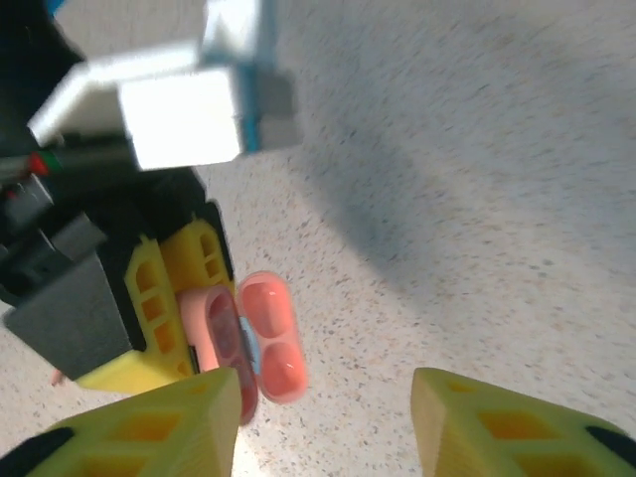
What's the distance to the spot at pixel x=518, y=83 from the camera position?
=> It's 11.2 in away.
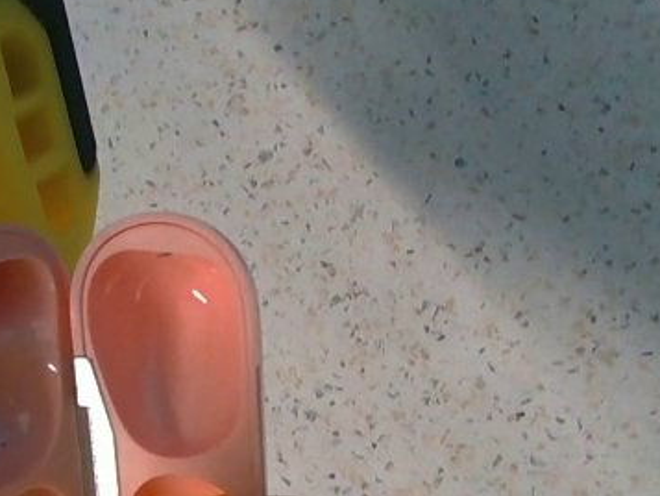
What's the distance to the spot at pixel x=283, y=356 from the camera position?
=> It's 8.9 in away.
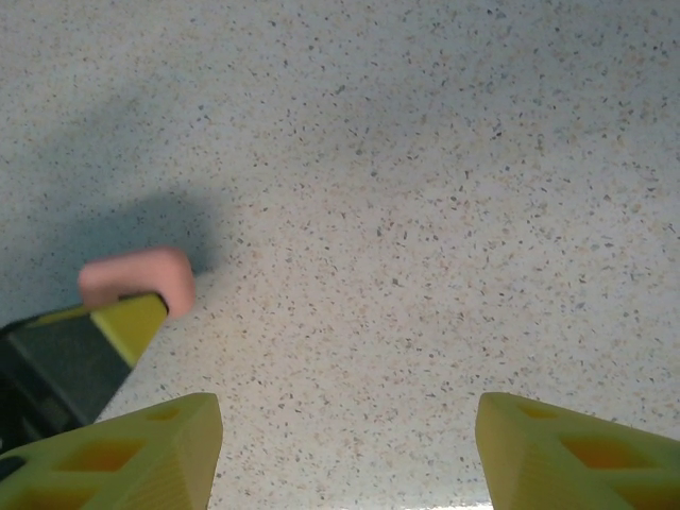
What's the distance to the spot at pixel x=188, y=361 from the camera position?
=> It's 11.7 in away.
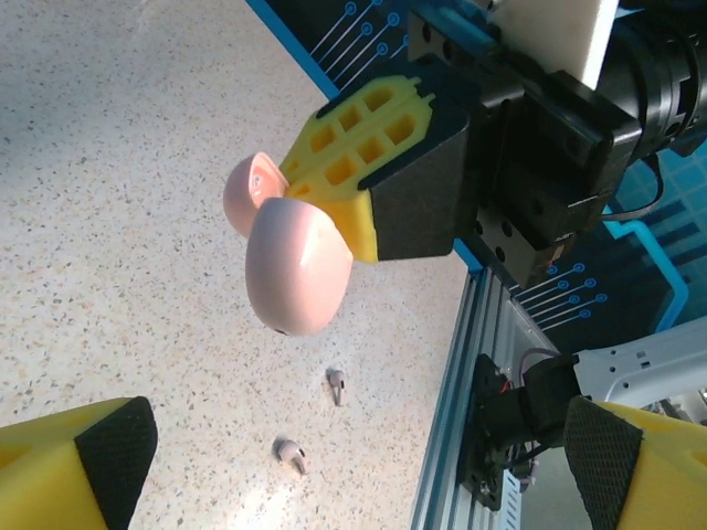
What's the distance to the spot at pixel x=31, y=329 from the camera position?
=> It's 10.3 in away.
